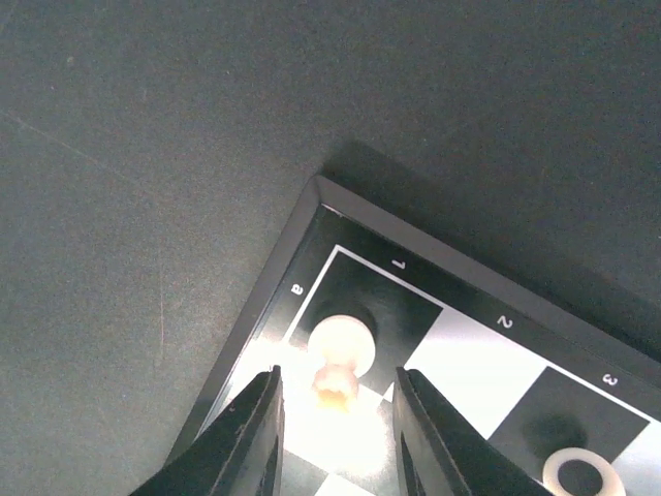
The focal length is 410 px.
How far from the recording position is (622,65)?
0.325 ft

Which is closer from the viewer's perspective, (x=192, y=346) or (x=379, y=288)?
(x=379, y=288)

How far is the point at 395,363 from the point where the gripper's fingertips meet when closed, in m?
0.022

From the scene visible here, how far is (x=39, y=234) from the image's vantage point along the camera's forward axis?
5.29 inches

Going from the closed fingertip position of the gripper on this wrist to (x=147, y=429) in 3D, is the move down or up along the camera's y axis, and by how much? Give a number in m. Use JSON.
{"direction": "down", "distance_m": 0.034}

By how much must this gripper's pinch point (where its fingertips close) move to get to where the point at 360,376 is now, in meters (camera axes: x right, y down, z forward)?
(0.007, 0.002, 0.018)

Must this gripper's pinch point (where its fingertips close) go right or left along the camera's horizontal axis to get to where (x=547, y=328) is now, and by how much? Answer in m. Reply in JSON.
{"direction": "right", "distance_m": 0.054}

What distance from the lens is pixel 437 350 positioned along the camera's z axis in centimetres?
10.8

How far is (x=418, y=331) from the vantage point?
0.108m

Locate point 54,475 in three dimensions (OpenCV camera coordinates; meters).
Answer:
(-0.110, 0.092, 0.162)

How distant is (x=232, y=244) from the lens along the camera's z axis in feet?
0.412

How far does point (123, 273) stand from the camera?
13.4 cm

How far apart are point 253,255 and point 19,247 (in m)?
0.083

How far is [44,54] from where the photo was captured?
11.8 centimetres

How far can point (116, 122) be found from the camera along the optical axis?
12.1 centimetres

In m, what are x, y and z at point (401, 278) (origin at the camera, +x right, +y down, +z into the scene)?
(0.019, 0.008, 0.105)

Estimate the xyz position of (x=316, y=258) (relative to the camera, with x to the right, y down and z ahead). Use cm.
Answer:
(-0.3, 0.3, 10.6)

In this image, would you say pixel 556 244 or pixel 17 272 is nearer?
pixel 556 244

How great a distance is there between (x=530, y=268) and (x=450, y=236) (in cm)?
2.4

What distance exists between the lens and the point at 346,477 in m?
0.123

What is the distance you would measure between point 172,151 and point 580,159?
0.375ft

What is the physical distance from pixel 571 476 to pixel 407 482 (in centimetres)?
5.6

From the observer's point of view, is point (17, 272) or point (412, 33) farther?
point (17, 272)

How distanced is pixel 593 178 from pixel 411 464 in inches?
3.40

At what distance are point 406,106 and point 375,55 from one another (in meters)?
0.016
